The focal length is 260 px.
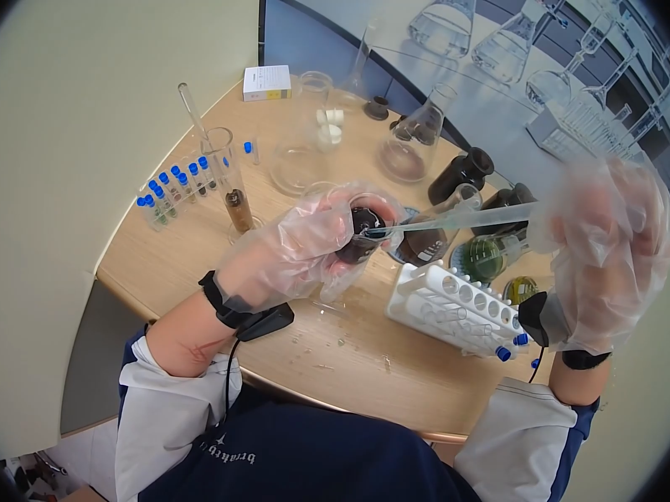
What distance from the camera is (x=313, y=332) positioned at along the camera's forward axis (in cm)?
33.2

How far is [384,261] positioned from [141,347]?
14.12 inches

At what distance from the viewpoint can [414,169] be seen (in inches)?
17.01

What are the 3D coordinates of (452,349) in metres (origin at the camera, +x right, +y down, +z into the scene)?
(0.187, 0.157, 0.359)

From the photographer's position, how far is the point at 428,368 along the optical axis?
0.342 meters

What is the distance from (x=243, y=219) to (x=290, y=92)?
316 millimetres

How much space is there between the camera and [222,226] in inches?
13.73

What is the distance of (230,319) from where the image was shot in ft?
0.777

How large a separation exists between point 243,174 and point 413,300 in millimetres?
314

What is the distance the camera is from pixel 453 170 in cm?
36.9

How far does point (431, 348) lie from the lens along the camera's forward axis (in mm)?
356

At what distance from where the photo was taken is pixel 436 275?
270 mm

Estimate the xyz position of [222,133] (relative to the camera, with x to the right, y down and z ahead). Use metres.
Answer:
(-0.203, -0.212, 0.401)

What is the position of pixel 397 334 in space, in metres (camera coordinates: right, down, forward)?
(0.091, 0.122, 0.356)

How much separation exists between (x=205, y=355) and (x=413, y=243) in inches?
12.31

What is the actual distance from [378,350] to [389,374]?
0.040 m

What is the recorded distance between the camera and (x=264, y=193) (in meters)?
0.378
